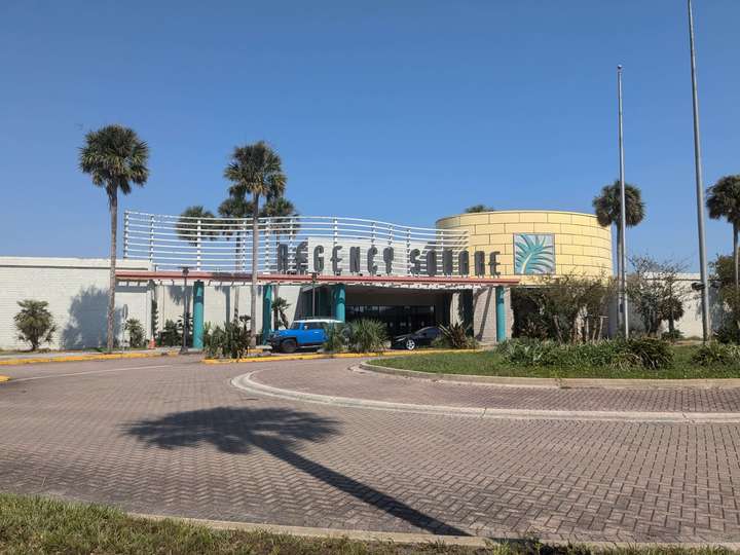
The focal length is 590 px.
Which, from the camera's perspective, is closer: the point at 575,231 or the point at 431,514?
the point at 431,514

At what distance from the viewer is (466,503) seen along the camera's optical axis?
19.5 ft

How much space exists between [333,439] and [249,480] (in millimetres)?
2538

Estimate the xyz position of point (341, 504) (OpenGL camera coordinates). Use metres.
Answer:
(-0.29, -2.29, -5.94)

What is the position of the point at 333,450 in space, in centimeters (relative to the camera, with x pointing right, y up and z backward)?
(-52, -248, -844)

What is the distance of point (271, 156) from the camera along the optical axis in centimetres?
3566

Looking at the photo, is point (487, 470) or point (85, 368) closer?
point (487, 470)

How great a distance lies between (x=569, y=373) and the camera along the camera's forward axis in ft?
48.0

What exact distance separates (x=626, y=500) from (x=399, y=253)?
130ft

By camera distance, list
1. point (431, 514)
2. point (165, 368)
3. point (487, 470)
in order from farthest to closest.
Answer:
point (165, 368) → point (487, 470) → point (431, 514)

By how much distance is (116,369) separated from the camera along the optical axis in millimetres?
22531

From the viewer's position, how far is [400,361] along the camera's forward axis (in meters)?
19.5

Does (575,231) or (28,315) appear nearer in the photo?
(28,315)

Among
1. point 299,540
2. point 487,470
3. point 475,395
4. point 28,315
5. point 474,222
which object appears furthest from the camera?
point 474,222

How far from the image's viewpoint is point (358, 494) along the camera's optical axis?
20.6 feet

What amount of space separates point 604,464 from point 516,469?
119 centimetres

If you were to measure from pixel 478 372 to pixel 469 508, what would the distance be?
387 inches

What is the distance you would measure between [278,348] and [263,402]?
1748 centimetres

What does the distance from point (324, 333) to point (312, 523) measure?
25009 mm

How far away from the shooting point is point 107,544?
451 centimetres

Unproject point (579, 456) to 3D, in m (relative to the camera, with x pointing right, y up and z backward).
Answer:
(2.82, -2.41, -7.93)

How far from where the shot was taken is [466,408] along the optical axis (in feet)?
38.5

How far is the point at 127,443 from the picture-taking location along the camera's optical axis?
891 centimetres
